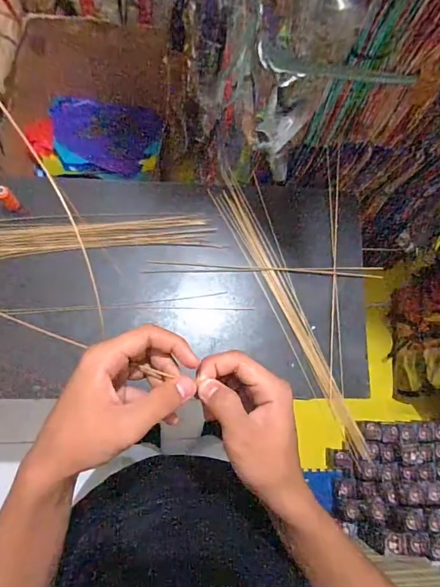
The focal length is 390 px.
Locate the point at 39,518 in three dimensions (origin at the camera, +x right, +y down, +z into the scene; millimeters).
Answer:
(-136, 170, 271)

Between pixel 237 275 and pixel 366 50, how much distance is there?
0.39 meters

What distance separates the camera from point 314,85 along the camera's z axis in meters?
0.72

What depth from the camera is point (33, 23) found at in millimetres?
1198

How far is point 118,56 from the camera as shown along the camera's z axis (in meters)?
1.34

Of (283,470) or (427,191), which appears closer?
(283,470)

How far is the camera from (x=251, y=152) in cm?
85.6

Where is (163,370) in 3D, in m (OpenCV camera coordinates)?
(-0.047, 0.066, 0.317)

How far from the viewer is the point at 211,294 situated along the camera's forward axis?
28.56 inches

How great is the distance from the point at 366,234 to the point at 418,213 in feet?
0.47

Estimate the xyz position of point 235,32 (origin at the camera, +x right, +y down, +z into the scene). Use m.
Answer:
(0.031, -0.565, 0.952)

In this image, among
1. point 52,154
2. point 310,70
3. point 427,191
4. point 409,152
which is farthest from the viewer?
point 52,154

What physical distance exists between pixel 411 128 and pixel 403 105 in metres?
0.07

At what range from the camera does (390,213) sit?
1156mm

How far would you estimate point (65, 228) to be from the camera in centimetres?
71.0

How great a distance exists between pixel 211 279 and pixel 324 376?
0.27 metres

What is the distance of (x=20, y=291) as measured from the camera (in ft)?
2.20

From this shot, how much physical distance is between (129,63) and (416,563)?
5.776 ft

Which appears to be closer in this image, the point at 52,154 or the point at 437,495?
the point at 437,495

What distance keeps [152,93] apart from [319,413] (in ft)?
3.96

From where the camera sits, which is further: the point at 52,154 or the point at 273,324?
the point at 52,154

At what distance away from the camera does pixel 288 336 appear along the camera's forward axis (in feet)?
2.36

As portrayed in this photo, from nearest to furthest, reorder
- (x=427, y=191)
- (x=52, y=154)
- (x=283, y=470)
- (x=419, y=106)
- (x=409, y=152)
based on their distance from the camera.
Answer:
(x=283, y=470), (x=419, y=106), (x=409, y=152), (x=427, y=191), (x=52, y=154)
